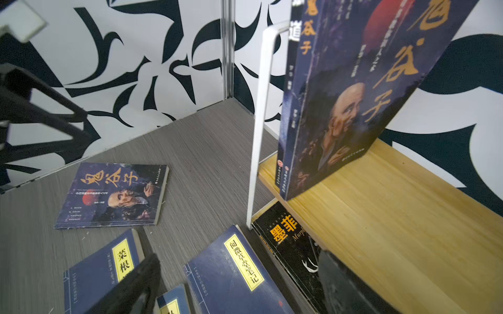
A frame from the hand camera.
Input: If I poke the wooden board at (411, 233) on its left side, will it slide toward the centre of the photo?
Output: no
Input: Turning the image 90 degrees counterclockwise, in which half would the dark blue portrait book at (171, 302) land, top or bottom?
Output: bottom
